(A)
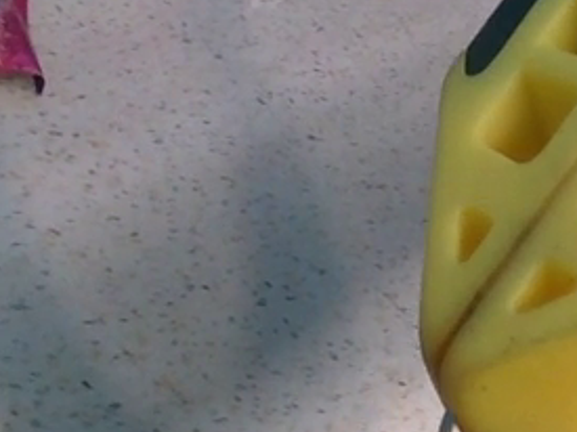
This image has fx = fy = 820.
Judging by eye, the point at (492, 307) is 3.0 inches from the camera.
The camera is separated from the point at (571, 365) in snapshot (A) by 2.7 inches.
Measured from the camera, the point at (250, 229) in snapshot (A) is 13.4 inches away.
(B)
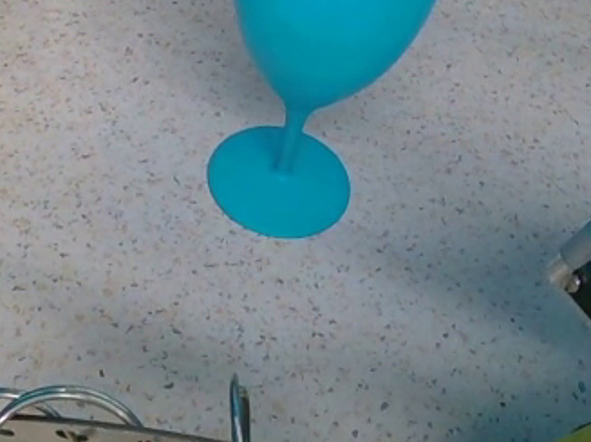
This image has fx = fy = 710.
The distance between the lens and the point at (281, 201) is 14.1 inches.
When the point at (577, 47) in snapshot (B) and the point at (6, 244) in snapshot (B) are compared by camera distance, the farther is the point at (577, 47) in snapshot (B).
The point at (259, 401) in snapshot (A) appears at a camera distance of 11.0 inches.
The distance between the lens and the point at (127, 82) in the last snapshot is 15.6 inches.
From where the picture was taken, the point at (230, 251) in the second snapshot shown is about 13.3 inches away.
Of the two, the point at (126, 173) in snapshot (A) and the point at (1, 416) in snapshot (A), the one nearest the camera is the point at (1, 416) in snapshot (A).
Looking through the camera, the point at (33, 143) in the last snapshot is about 14.0 inches away.
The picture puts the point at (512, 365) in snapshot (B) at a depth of 13.0 inches.
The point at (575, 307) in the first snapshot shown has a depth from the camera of 2.7 inches.
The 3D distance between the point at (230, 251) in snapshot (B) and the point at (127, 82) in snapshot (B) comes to 5.0 inches.
